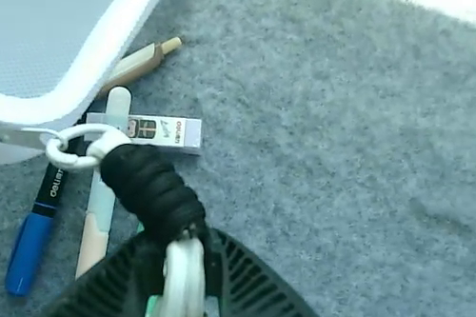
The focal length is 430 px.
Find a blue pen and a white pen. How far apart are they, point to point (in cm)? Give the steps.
Blue pen: pixel (36, 228), depth: about 20.9 cm
White pen: pixel (101, 200), depth: about 20.4 cm
Gap in the image plane: about 3.5 cm
Depth gap = 20.9 - 20.4 = 0.5 cm
Straight-line distance = sqrt(gap in the image plane^2 + depth gap^2) = sqrt(3.5^2 + 0.5^2) = 3.5 cm
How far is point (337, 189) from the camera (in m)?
0.23
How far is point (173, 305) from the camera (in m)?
0.11
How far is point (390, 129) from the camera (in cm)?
23.6
